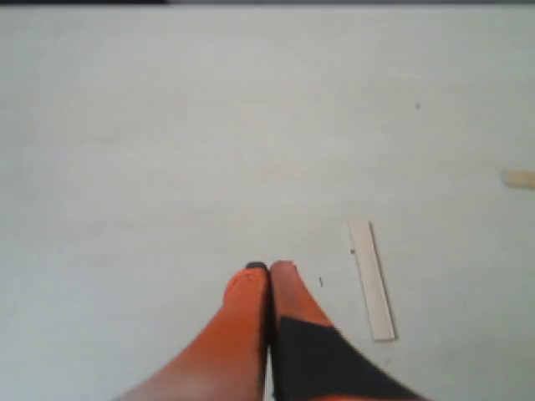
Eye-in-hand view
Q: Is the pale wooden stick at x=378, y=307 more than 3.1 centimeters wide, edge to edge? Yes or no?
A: No.
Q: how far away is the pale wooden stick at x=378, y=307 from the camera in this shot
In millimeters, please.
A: 356
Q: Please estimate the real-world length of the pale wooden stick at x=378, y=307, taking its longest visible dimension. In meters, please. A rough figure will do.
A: 0.11
